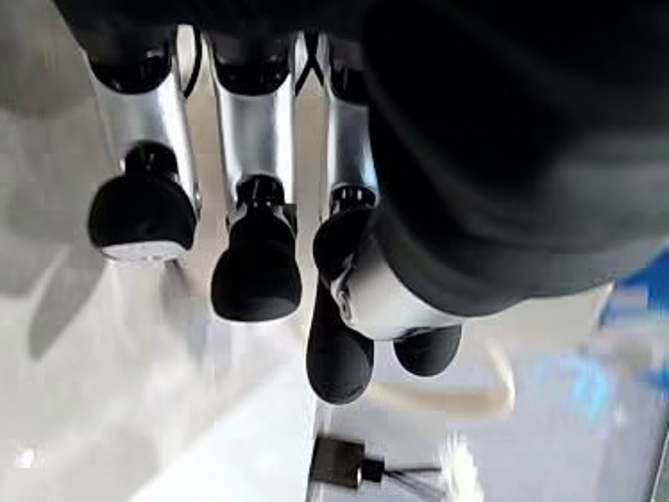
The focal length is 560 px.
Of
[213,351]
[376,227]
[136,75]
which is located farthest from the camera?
[213,351]

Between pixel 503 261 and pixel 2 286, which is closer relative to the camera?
pixel 503 261

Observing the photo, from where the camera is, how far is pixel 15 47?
12.1 centimetres

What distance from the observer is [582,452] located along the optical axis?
1.778 ft

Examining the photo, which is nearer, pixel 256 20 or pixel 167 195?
pixel 256 20

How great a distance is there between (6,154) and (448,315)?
96 millimetres

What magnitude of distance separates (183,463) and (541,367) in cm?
41.8

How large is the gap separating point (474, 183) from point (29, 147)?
0.108m

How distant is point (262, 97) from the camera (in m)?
0.138

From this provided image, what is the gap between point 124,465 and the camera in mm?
175

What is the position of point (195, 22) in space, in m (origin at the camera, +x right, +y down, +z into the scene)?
(-0.018, -0.029, 0.078)

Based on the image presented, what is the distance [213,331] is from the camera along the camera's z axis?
0.779 ft

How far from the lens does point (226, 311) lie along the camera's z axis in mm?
140

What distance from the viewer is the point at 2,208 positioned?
12.1 centimetres

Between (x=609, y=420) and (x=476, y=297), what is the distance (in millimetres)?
548

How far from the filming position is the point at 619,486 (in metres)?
0.537

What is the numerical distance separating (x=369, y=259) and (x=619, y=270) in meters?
0.045

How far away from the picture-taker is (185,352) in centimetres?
21.1

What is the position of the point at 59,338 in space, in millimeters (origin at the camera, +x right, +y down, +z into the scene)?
(-69, 22, 140)

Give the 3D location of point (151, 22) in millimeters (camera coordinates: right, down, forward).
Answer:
(-24, -29, 79)

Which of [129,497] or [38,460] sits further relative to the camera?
[129,497]

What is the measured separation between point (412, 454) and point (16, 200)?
0.445 meters

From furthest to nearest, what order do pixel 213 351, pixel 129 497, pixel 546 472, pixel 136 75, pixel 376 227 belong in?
pixel 546 472, pixel 213 351, pixel 129 497, pixel 136 75, pixel 376 227
